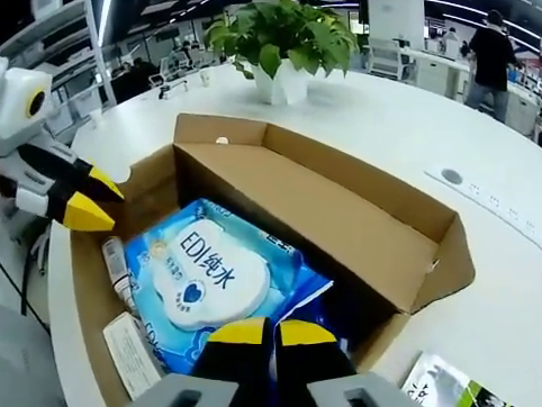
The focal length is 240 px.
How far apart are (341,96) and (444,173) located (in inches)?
16.18

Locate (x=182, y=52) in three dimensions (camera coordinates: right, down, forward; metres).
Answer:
(-2.172, -3.772, 4.708)

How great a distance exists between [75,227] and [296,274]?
7.04 inches

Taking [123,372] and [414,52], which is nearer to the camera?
[123,372]

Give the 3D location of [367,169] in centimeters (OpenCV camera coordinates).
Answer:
(11.1, -4.0, 25.7)

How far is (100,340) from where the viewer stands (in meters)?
0.111

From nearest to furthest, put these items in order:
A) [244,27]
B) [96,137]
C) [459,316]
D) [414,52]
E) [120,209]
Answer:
[459,316] → [120,209] → [244,27] → [96,137] → [414,52]

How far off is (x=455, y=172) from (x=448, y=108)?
0.418 meters

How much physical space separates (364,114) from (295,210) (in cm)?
44.4

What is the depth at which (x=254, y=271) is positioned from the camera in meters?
0.138

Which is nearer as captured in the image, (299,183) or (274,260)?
(274,260)

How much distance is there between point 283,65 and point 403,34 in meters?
5.052

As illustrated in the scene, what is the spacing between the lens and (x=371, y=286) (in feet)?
0.358

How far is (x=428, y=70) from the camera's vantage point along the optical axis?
1993 millimetres

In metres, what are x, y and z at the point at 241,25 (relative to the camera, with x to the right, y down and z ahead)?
(-0.061, -0.371, 0.387)

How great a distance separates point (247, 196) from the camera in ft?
0.573

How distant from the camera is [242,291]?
0.130 meters

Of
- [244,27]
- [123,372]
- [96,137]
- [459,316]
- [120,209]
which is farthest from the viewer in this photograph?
[96,137]

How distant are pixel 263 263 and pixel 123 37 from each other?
24.010 ft

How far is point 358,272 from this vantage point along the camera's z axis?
11.7cm

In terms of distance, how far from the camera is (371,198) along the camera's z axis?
0.839 feet

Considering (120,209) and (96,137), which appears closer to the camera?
(120,209)

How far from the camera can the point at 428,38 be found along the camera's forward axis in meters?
3.284
